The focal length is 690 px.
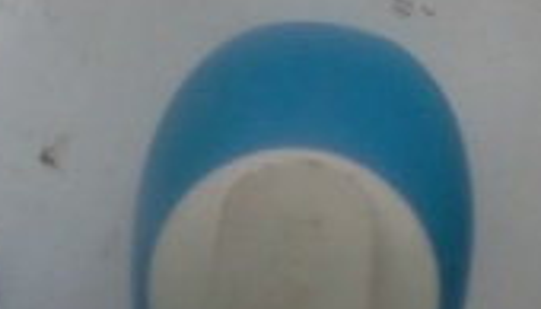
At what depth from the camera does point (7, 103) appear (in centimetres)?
26.9

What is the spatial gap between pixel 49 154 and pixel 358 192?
0.216 meters

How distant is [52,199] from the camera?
26.9cm

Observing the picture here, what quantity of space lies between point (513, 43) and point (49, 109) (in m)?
0.174

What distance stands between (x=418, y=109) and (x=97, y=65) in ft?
0.396

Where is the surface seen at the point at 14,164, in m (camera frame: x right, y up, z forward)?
(-0.099, -0.004, 0.269)

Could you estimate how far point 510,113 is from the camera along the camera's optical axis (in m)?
0.256

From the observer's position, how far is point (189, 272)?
0.252ft

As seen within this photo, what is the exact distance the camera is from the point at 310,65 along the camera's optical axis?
25.9cm

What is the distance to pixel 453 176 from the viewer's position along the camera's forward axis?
0.840 feet

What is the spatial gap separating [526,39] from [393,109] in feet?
0.176

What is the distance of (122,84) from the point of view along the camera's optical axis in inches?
10.46

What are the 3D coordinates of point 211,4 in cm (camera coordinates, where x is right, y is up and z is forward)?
(-2.2, 5.4, 26.3)

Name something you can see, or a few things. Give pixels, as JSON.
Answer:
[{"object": "bottle", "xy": [307, 87]}, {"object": "white cap", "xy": [291, 294]}]

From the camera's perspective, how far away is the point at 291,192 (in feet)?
0.246
